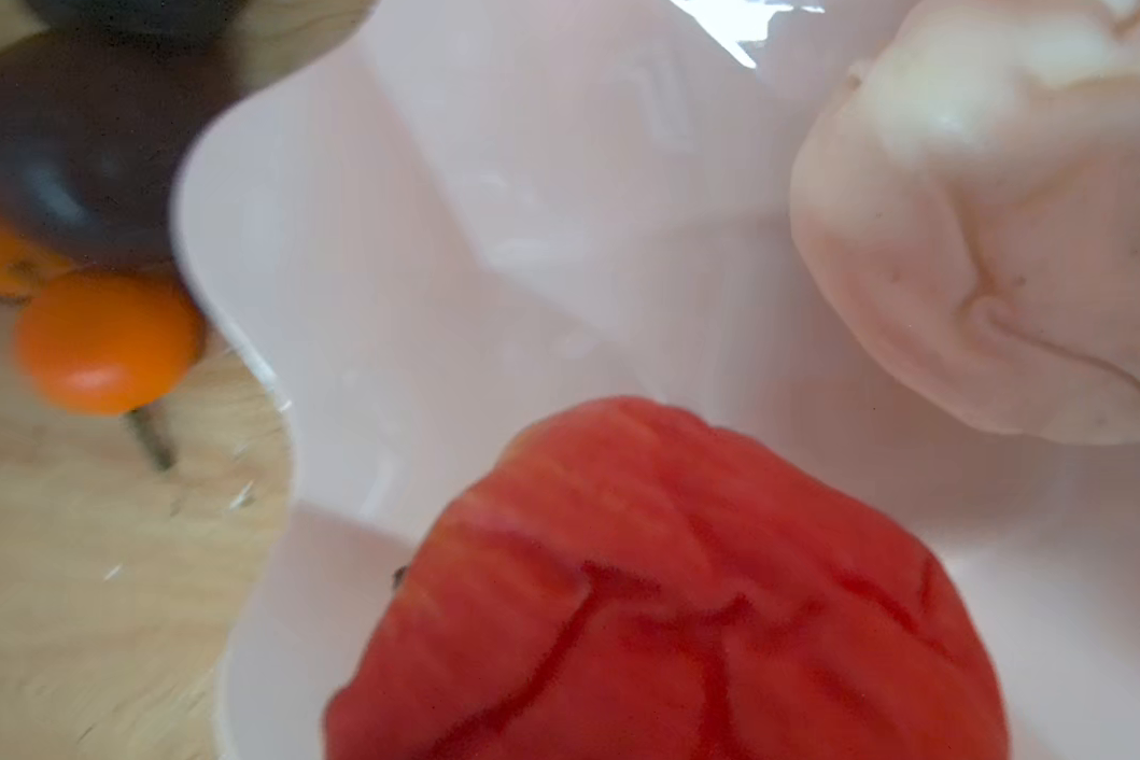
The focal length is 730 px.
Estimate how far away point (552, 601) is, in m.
0.067
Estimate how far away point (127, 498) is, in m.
0.247
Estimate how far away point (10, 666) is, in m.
0.270
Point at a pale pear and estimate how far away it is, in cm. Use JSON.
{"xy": [1108, 201], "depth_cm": 8.5}
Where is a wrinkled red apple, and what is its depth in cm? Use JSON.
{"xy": [661, 704], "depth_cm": 6.2}
